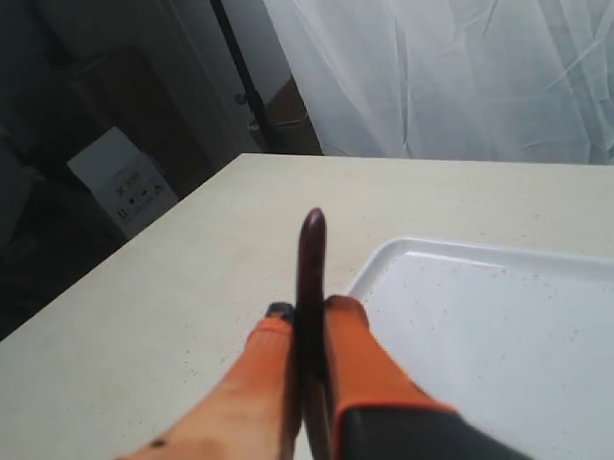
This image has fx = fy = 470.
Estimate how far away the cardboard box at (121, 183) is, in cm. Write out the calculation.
Actual size ≈ 21.0 cm
Endpoints: (98, 202), (150, 160)
Size in the image = √((150 − 98)² + (202 − 160)²) = 67 px
Distance from the camera = focal length × actual size ÷ size in the image = 470 × 21.0 ÷ 67 = 147.3 cm
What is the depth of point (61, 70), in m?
1.803
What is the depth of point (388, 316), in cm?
40.4
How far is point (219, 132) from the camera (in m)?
1.652
